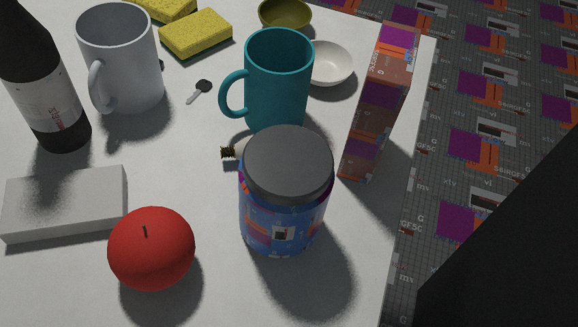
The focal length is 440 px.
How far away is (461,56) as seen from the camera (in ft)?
7.054

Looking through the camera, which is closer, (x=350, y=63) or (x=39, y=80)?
(x=39, y=80)

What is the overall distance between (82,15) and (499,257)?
0.851 metres

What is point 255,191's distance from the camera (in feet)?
1.233

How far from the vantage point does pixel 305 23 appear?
670 mm

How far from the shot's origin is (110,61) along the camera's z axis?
486 millimetres

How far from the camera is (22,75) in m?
0.414

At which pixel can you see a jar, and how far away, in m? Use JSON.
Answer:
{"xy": [283, 189], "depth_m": 0.368}

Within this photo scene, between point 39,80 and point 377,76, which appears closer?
point 377,76

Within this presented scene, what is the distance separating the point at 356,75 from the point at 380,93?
0.235 meters

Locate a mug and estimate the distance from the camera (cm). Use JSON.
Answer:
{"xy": [119, 65], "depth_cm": 49.2}

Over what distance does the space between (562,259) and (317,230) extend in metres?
0.449

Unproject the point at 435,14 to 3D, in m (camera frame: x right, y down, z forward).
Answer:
(0.779, -0.793, 2.333)

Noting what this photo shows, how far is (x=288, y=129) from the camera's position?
0.406 m

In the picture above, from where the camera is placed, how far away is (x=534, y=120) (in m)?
1.938

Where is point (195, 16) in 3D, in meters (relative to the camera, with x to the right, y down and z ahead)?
(-0.136, -0.216, 0.642)

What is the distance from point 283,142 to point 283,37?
17.8cm

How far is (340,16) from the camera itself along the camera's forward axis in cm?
71.3

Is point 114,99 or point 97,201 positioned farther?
point 114,99

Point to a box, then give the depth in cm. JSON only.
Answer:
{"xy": [63, 204], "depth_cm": 45.3}
